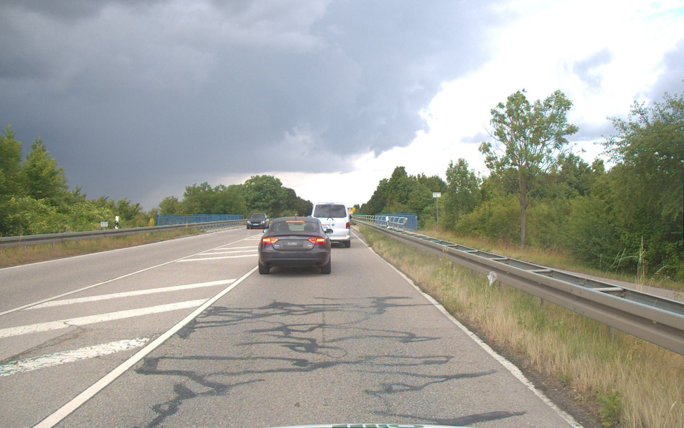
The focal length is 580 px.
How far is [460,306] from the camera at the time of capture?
29.1ft

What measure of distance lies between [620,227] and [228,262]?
37.9 feet

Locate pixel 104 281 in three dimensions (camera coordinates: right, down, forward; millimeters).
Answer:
(-5474, 1517, 12976)

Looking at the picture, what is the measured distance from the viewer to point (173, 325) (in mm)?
7947

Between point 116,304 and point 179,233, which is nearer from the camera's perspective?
point 116,304

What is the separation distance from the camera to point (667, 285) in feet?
40.3

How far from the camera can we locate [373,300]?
33.9ft

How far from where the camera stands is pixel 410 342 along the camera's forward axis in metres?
7.01

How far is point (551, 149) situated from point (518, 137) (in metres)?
2.94

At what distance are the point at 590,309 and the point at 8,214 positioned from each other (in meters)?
22.8

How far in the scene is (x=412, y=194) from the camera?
7435 cm

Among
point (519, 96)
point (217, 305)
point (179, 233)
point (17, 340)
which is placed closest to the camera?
point (17, 340)

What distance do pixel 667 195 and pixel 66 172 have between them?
28147 mm

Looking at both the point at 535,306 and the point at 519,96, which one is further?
the point at 519,96

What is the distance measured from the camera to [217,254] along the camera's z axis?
21.8 metres

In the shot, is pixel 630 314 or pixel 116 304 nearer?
pixel 630 314

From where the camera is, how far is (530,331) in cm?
659

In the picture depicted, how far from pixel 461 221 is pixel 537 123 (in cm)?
1107

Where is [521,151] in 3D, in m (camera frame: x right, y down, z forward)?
(6.70, -2.16, 22.14)

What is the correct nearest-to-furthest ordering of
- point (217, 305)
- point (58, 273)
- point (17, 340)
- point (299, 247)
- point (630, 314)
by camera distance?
point (630, 314)
point (17, 340)
point (217, 305)
point (299, 247)
point (58, 273)

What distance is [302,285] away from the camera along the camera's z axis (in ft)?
40.5

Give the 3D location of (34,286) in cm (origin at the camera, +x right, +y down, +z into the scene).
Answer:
(-663, 153, 1216)

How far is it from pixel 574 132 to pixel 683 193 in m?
10.2
